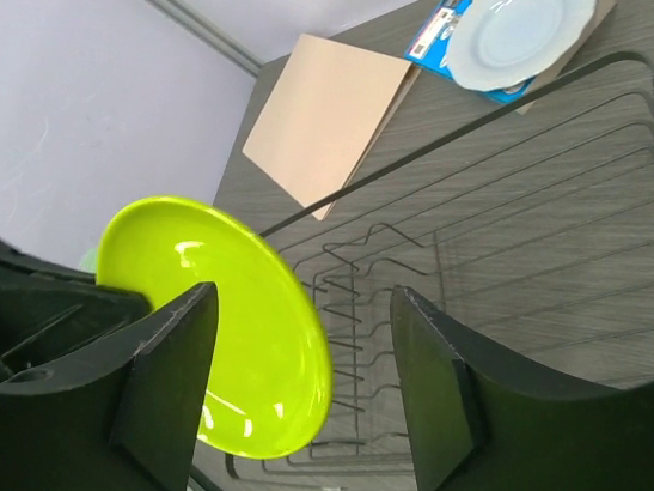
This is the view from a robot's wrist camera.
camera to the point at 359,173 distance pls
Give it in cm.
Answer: 61.3
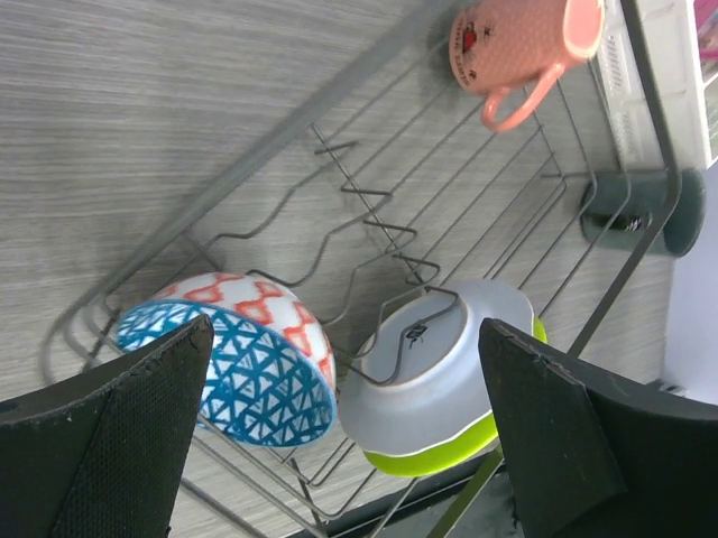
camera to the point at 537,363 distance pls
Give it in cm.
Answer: 10.4
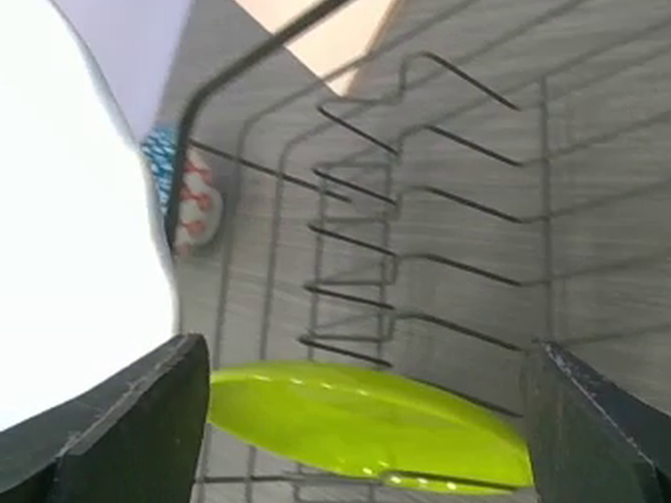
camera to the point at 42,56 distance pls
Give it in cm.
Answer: 14.6
